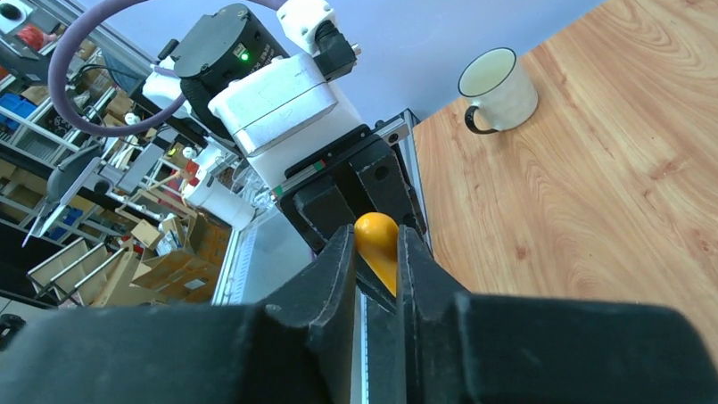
1. Of the two sideways gaps around the mug, is the gap to the left border the smaller one? Format: JSON
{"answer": "no"}
2. Should a person facing the camera turn left to look at the mug? Format: JSON
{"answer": "yes"}
